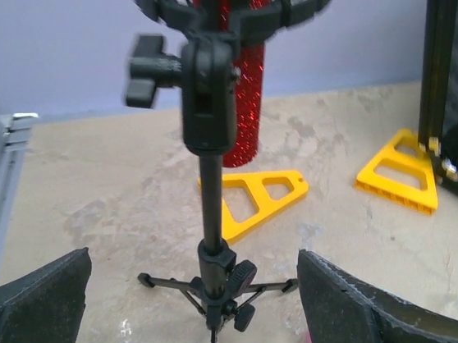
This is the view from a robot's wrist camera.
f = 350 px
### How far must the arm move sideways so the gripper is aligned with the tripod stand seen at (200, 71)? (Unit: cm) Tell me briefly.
Best guess: 0.4 cm to the right.

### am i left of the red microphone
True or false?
True

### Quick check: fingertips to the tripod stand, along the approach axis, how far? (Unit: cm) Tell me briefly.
Around 2.1 cm forward.

